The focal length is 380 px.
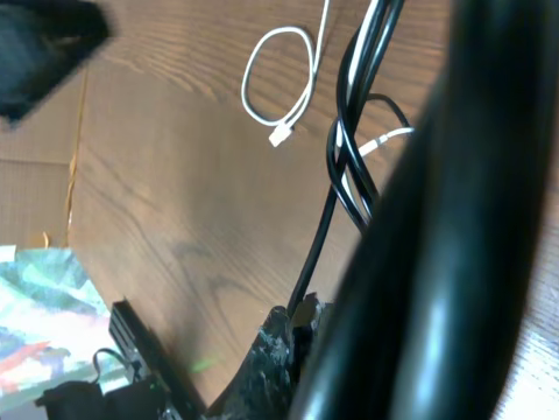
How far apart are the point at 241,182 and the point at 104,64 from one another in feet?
1.643

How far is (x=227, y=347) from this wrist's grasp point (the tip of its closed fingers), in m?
0.390

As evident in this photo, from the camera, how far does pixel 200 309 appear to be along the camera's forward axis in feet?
1.641

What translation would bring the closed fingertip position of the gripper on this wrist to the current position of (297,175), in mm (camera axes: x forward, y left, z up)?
(271, -14, 68)

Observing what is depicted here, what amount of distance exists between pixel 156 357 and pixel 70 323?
2.041 ft

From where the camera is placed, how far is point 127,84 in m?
0.663

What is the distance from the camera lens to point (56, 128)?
2.738ft

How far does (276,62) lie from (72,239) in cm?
74.4

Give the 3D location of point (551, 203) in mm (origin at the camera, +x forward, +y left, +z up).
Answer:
(214, -160, 4)

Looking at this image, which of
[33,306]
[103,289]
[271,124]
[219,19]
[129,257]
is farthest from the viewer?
[33,306]

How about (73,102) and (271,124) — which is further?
(73,102)

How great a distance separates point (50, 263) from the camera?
0.952m

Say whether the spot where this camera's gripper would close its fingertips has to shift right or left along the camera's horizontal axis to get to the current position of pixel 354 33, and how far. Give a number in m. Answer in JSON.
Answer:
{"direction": "right", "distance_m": 0.059}

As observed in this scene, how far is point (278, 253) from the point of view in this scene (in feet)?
1.272

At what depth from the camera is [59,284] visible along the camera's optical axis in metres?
0.989

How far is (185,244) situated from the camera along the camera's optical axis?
0.526 meters

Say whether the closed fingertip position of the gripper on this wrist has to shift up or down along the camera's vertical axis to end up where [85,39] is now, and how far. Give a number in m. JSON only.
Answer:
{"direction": "up", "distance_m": 0.115}

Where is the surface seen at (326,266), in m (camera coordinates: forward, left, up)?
(0.342, -0.043, -0.051)

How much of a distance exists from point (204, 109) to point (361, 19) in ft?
0.795

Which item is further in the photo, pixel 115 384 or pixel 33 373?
pixel 33 373

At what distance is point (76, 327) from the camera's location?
1067 mm

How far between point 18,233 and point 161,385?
22.87 inches

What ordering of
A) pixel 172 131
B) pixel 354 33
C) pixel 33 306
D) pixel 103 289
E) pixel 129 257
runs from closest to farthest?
1. pixel 354 33
2. pixel 172 131
3. pixel 129 257
4. pixel 103 289
5. pixel 33 306

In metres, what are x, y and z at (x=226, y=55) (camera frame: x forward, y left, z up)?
(0.450, 0.062, 0.183)

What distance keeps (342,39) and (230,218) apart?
0.758 ft

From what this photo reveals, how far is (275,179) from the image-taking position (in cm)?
38.9

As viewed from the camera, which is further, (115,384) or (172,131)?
(115,384)
